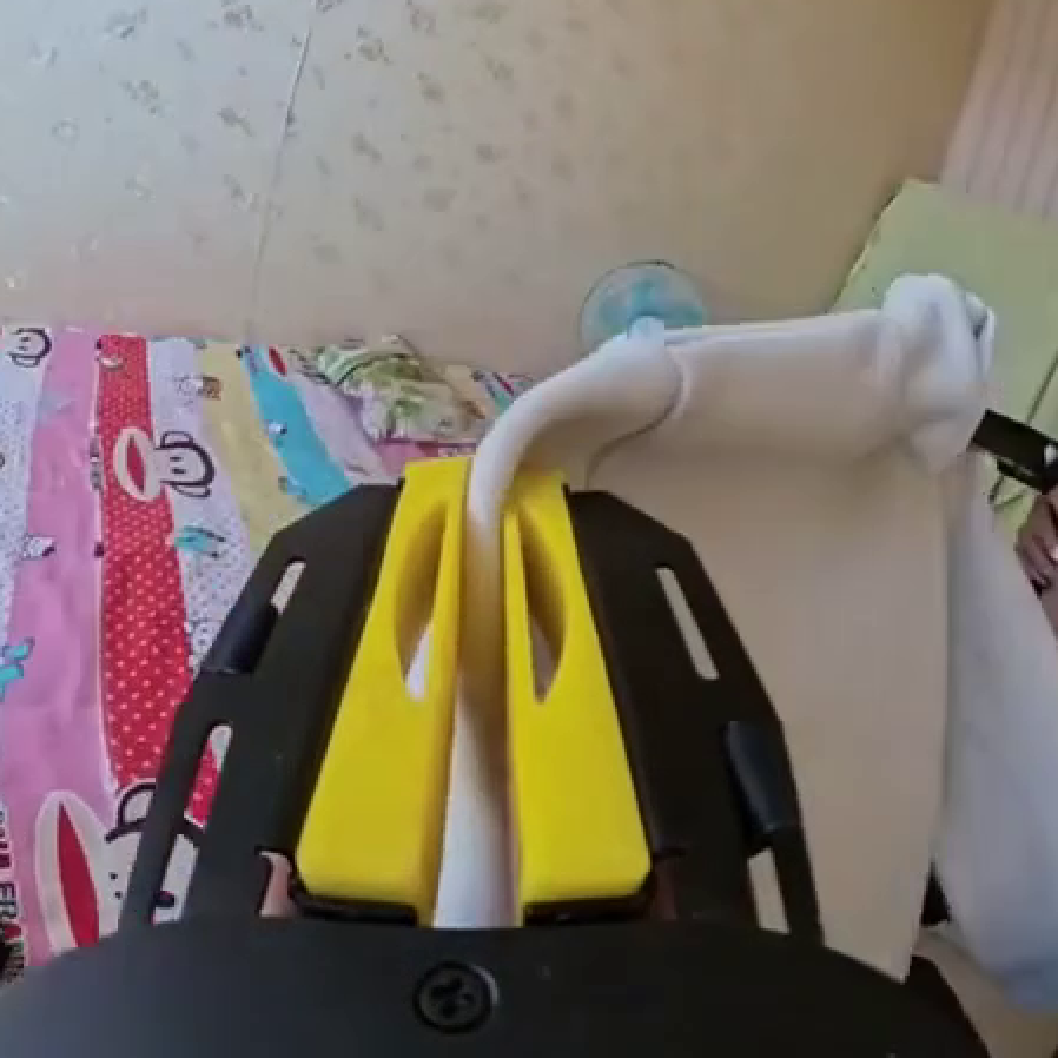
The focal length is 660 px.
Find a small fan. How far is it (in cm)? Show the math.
Position in the image: (637, 295)
Edges: (580, 313), (693, 287)
Span in the image = sqrt((693 - 580)**2 + (313 - 287)**2) = 116 px
True span ~ 29.7 cm
Distance from the camera = focal length * true span / span in the image = 660 * 29.7 / 116 = 169.0 cm
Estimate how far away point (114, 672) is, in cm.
63.6
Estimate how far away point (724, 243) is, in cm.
196.8
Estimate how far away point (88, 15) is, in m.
0.975
